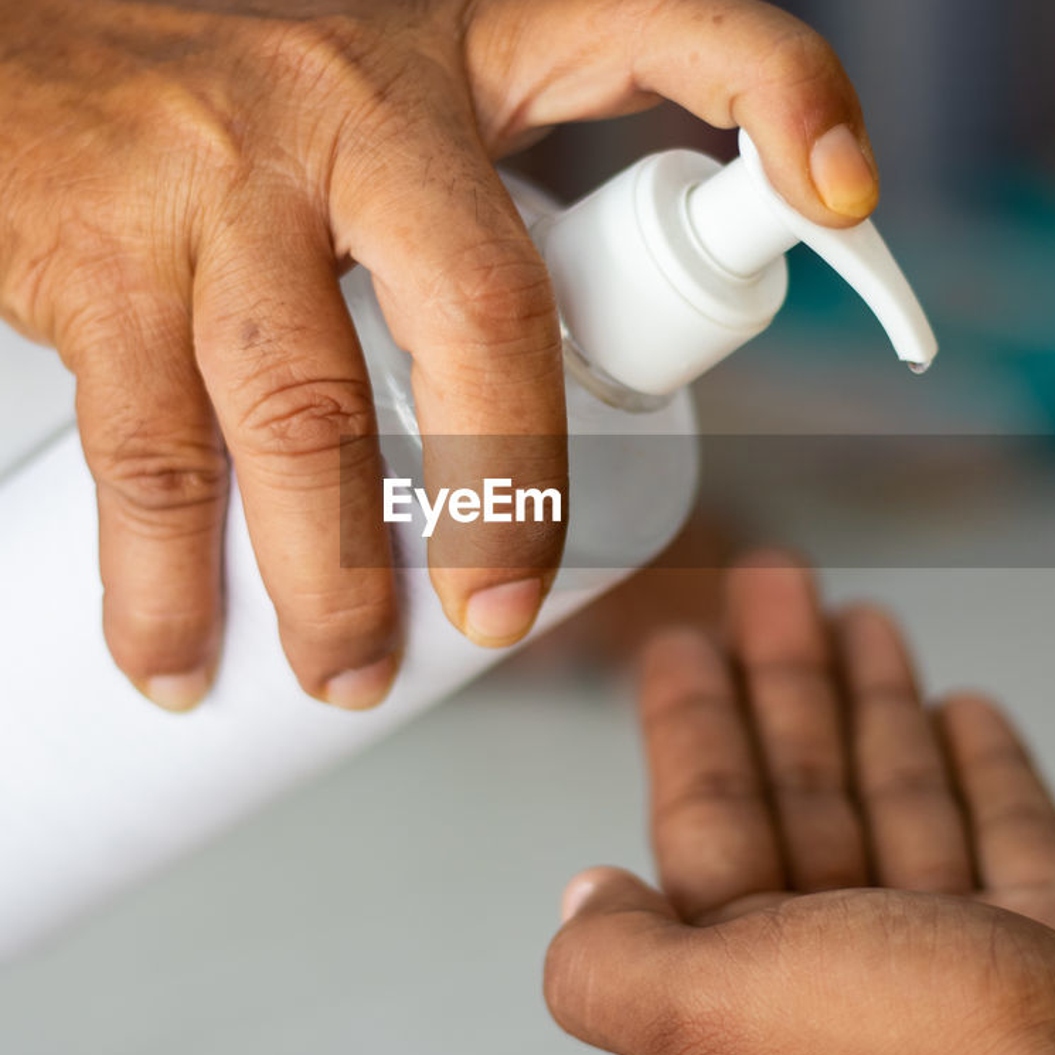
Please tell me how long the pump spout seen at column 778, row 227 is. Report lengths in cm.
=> Probably 4.2 cm.
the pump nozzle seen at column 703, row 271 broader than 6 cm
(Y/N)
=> N.
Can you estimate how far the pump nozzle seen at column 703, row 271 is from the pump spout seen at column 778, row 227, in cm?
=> About 1.3 cm, straight-line.
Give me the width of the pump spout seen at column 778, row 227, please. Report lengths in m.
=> The pump spout seen at column 778, row 227: about 0.013 m.
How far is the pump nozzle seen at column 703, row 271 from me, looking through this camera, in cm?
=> About 30.4 cm.
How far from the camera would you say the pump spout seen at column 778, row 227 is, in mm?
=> It's 299 mm away.
